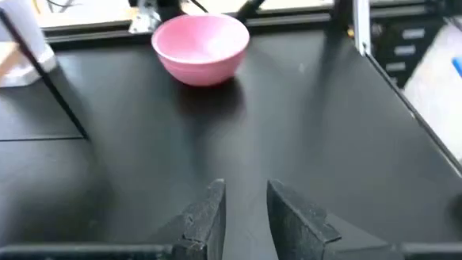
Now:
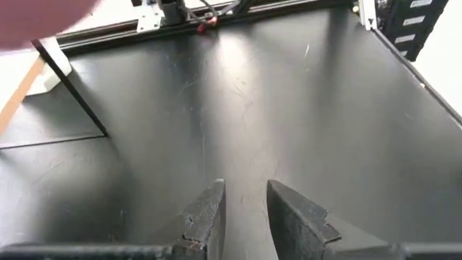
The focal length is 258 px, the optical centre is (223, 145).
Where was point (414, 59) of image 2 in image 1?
[402, 87]
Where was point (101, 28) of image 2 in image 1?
[93, 25]
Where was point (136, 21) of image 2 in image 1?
[130, 21]
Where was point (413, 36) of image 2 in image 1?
[402, 64]
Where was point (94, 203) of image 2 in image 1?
[65, 210]
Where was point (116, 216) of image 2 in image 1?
[88, 226]
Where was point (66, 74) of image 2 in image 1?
[47, 70]
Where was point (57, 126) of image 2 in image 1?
[32, 123]
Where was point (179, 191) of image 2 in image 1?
[160, 203]
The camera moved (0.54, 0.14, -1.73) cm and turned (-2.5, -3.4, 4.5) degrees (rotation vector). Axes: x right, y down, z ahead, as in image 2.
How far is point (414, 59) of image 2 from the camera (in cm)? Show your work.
Match in image 1: (402, 87)
Lens distortion: small
Without the rotation = (402, 87) rotated by (2.5, 3.4, -4.5) degrees = (422, 57)
Disparity in x = 422 - 414 = 8 px, too small to triangulate
Depth ~ 69.1 cm
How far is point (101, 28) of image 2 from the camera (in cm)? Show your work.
Match in image 1: (93, 25)
Lens distortion: small
Without the rotation = (93, 25) rotated by (2.5, 3.4, -4.5) degrees = (100, 25)
Disparity in y = 25 - 28 = -3 px, too small to triangulate
Depth ~ 58.2 cm
